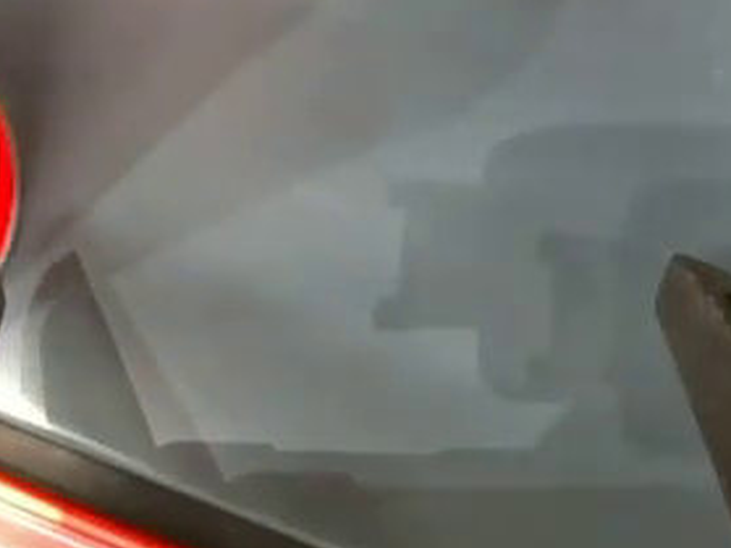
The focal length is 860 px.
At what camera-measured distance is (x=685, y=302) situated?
12.3 centimetres

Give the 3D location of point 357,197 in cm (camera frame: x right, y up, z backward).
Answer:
(-0.2, 1.3, -14.7)

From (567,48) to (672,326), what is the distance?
0.185 feet

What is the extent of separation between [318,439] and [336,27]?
7.2 cm

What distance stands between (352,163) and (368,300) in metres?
0.024

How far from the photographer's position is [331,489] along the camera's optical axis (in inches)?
5.27

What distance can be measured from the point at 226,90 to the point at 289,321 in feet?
0.141

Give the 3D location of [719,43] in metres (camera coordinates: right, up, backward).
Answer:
(0.061, 0.040, -0.161)

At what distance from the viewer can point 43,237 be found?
0.468 feet

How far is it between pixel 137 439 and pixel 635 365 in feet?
0.263

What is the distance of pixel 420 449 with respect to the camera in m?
0.136

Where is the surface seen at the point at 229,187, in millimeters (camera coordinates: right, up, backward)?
(-23, 15, -146)

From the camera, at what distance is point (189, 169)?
14.7cm

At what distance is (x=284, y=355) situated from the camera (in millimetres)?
138

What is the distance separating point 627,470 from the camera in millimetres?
138

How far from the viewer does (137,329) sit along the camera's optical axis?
13.8 cm

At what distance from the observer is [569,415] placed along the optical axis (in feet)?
0.458
